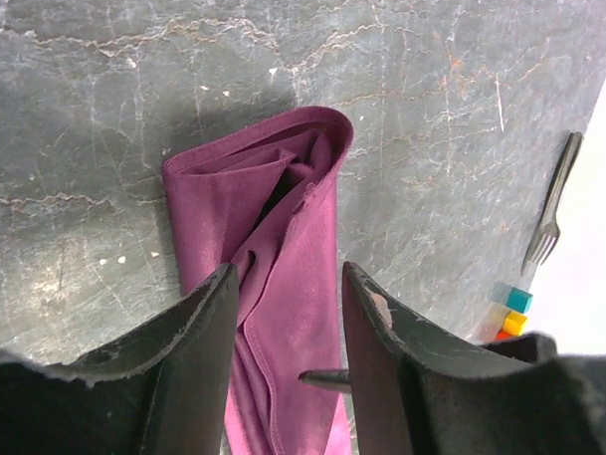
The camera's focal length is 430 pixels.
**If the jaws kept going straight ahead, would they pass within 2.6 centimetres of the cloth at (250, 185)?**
yes

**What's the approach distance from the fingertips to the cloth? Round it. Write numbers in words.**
four centimetres

